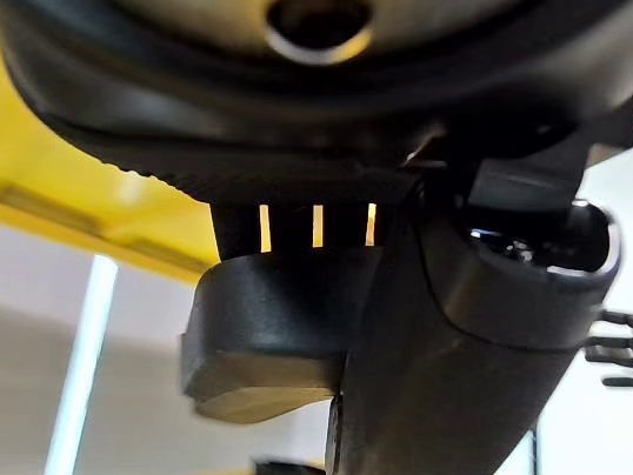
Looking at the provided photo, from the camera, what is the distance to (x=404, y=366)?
67mm

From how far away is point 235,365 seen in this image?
3.85 inches

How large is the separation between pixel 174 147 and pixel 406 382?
0.199 feet

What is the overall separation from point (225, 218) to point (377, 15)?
91mm

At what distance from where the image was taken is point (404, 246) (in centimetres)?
6.5

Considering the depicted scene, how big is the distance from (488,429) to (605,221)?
4.6 centimetres

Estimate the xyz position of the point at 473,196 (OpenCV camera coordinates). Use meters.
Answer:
(0.025, -0.006, 0.057)

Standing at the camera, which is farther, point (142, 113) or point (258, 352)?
point (258, 352)

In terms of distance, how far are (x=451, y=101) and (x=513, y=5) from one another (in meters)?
0.013

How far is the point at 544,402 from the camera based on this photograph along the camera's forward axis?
0.234ft

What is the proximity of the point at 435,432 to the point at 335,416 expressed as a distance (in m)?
0.031

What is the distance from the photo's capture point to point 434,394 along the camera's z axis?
6.6 centimetres

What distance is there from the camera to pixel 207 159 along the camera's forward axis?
2.48 inches

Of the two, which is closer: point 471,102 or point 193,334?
point 471,102

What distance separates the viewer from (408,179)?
0.231ft

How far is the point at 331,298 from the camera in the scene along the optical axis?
98 mm

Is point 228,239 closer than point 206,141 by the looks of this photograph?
No

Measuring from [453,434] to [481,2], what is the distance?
75mm

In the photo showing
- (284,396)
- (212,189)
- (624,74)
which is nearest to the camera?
(624,74)

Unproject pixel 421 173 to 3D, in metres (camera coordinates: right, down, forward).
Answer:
(0.019, -0.011, 0.065)

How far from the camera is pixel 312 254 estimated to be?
4.21 inches

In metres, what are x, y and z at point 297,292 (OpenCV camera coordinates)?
(-0.006, 0.016, 0.102)

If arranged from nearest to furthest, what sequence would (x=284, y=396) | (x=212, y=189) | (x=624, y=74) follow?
(x=624, y=74) < (x=212, y=189) < (x=284, y=396)
